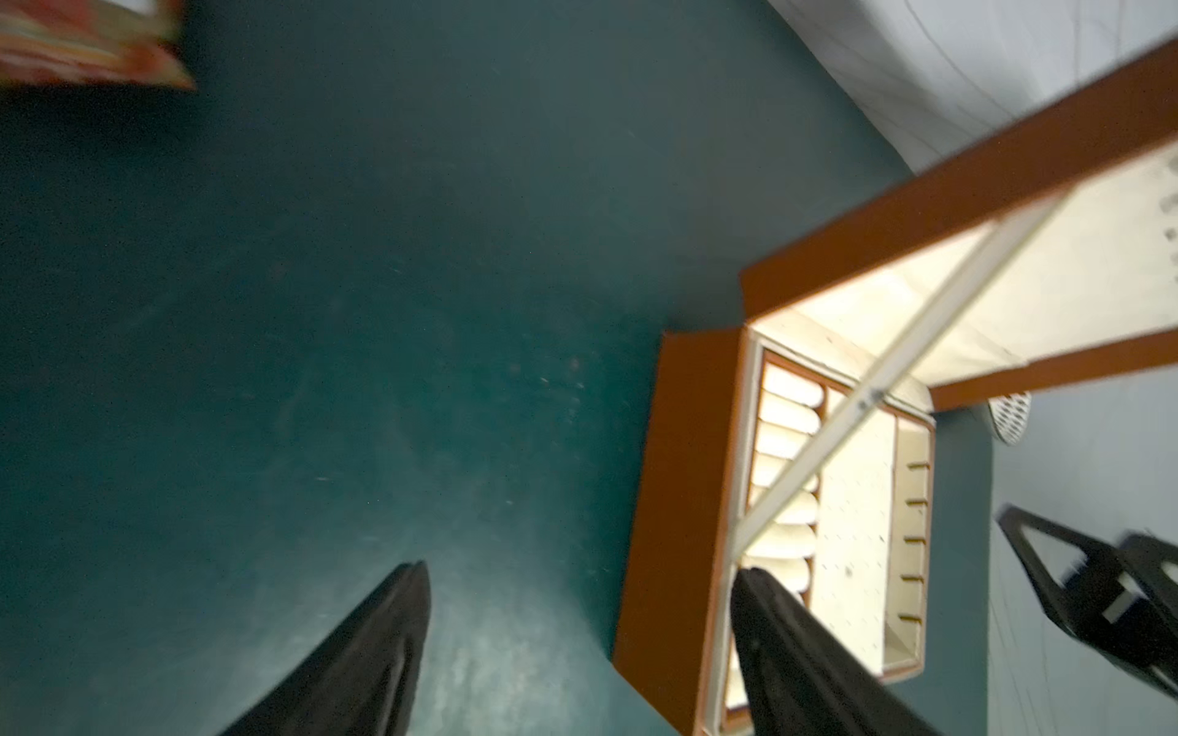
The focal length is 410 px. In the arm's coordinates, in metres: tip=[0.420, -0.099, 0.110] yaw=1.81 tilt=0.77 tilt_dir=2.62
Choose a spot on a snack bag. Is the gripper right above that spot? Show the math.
Snack bag: at (124, 39)
Spot straight below the gripper: (457, 495)
Error right in the picture: about -0.098 m
Error up in the picture: about 0.130 m
Picture right, in the arm's axes = (cos(yaw), sin(yaw)) = (cos(1.81), sin(1.81)) = (-0.237, 0.972)
Picture up, in the arm's axes = (-sin(yaw), cos(yaw)) = (-0.972, -0.237)
Move = error right * picture right + error up * picture up = -0.098 * (-0.237, 0.972) + 0.130 * (-0.972, -0.237) = (-0.103, -0.126) m
New position = tip + move = (0.420, -0.099) + (-0.103, -0.126) = (0.317, -0.225) m
Distance to move = sqrt((-0.103)^2 + (-0.126)^2) = 0.163 m
Lined up (within 0.02 m)? 0.163 >= 0.02, so no
